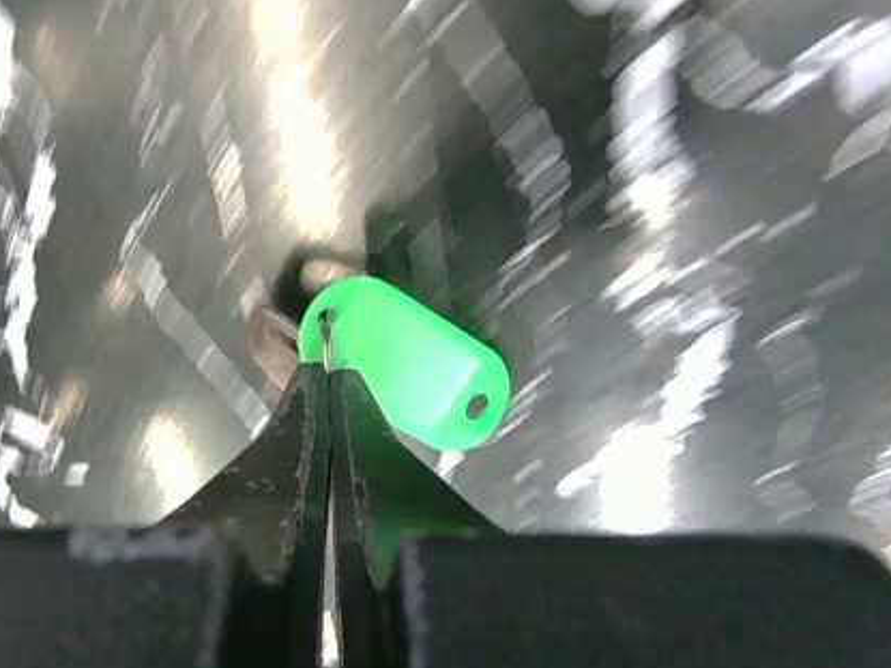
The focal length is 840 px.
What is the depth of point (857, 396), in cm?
15.1
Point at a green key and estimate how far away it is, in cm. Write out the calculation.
Position in the image: (439, 383)
Edge pixels: (312, 305), (499, 423)
Size in the image = √((499 - 312)² + (423 - 305)²) = 221 px
True size ≈ 4.1 cm
Distance from the camera = focal length × true size / size in the image = 840 × 4.1 / 221 = 15.6 cm
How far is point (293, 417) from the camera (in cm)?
11.8
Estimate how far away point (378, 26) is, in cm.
13.9
